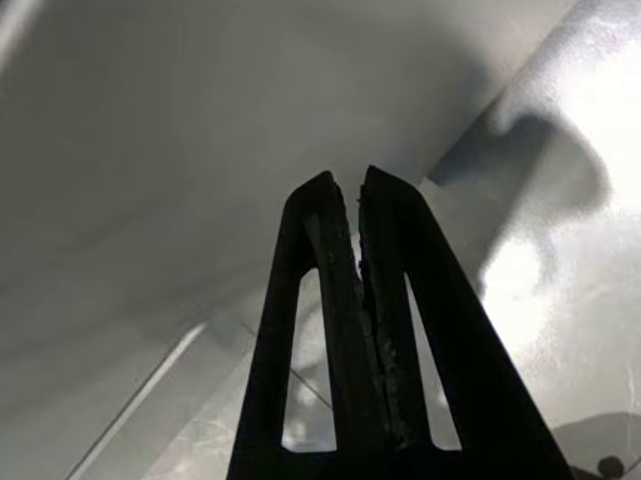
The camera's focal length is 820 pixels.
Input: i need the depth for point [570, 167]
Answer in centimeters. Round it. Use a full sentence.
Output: Seen from the camera, point [570, 167] lies at a depth of 87 centimeters.
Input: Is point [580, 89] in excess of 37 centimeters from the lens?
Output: yes
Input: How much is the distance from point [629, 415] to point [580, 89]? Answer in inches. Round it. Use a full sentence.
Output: The vector from point [629, 415] to point [580, 89] has a length of 14 inches.
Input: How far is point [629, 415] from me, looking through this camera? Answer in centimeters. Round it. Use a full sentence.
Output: In this image, the depth of point [629, 415] is roughly 87 centimeters.
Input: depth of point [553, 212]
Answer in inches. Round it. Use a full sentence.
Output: Looking through the camera, point [553, 212] is about 35 inches away.
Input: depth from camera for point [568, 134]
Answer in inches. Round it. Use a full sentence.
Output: From the viewpoint of this photo, point [568, 134] is 34 inches away.
